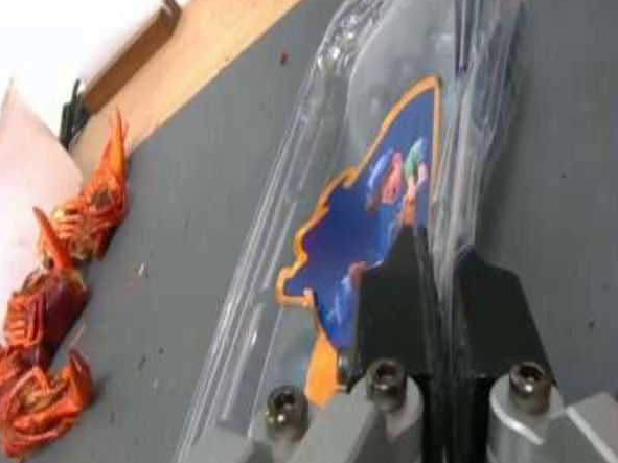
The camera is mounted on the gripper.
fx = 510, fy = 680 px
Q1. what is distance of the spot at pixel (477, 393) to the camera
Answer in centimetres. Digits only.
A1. 8.7

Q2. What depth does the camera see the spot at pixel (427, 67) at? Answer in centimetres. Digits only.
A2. 17.0

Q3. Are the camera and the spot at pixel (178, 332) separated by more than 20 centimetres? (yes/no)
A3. Yes

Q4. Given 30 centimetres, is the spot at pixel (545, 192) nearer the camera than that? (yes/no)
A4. Yes

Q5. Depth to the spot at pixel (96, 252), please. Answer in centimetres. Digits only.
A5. 38.7

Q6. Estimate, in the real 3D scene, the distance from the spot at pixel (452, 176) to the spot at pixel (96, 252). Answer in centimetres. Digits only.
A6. 31.4

